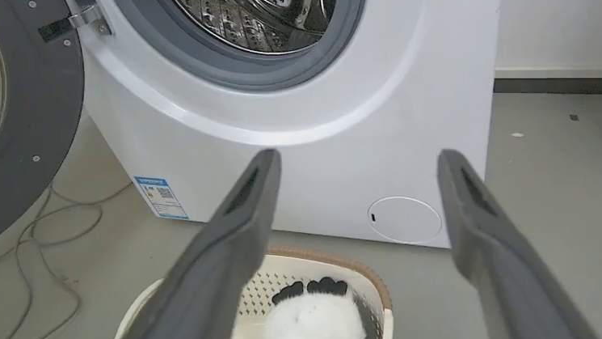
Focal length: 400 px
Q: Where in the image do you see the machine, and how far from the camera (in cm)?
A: (338, 133), 53.0 centimetres
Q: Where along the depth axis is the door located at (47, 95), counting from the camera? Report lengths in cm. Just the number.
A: 52.8
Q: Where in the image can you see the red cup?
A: no red cup in view
